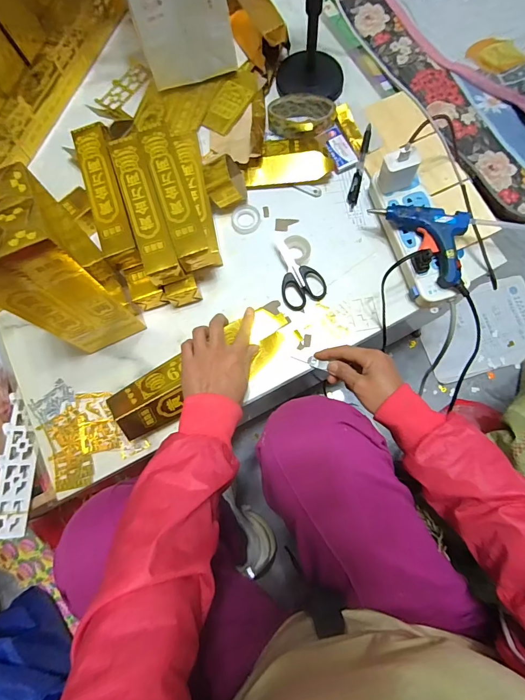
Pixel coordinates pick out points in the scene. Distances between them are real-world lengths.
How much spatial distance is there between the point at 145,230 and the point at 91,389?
232mm

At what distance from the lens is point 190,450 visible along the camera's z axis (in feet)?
1.271

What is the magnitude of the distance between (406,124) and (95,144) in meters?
0.456

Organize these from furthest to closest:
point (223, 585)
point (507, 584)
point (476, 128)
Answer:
point (476, 128) > point (223, 585) > point (507, 584)

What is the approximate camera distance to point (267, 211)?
569mm

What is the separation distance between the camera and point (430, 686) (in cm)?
22.8

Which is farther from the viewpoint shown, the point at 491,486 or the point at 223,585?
the point at 223,585

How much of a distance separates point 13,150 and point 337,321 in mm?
550

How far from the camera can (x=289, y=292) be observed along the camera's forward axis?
0.530 metres

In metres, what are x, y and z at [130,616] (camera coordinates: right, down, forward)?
(-0.095, 0.195, 0.282)

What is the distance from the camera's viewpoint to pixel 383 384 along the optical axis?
0.438m

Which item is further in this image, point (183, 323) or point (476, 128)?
point (476, 128)

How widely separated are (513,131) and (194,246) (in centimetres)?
93.0

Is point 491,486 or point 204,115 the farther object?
point 204,115

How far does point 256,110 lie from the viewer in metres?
0.599

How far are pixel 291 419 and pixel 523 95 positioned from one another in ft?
3.432

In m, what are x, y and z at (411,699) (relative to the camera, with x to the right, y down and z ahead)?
(0.089, 0.209, 0.225)

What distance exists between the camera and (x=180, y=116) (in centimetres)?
61.3

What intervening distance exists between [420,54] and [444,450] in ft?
3.613

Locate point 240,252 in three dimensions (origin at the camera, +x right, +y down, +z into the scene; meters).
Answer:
(-0.032, -0.145, 0.558)

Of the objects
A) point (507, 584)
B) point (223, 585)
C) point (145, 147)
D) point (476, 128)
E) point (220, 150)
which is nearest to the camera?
point (507, 584)

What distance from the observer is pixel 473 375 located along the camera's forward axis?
838 millimetres

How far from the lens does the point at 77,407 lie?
1.735 feet
